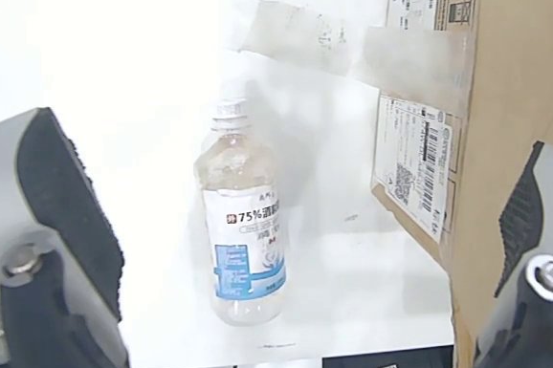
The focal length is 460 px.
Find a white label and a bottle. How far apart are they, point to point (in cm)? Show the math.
White label: at (241, 220), depth ≈ 35.1 cm
Bottle: at (236, 171), depth ≈ 35.1 cm
Gap in the image plane ≈ 3.8 cm
Depth gap = 35.1 - 35.1 = 0.0 cm
Distance = sqrt(gap in the image plane^2 + depth gap^2) = sqrt(3.8^2 + 0.0^2) = 3.8 cm
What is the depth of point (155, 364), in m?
0.431
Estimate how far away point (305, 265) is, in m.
0.435
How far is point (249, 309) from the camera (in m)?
0.363
